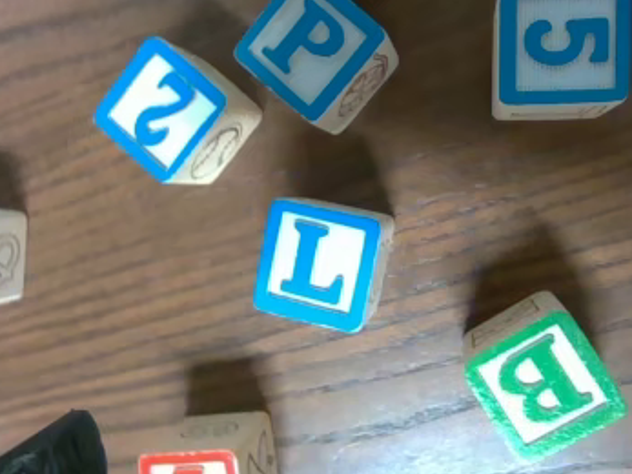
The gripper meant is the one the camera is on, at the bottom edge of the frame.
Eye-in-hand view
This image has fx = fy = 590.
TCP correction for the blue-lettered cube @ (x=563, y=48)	5.0 cm right and 5.3 cm up
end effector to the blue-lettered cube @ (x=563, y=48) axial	7.4 cm
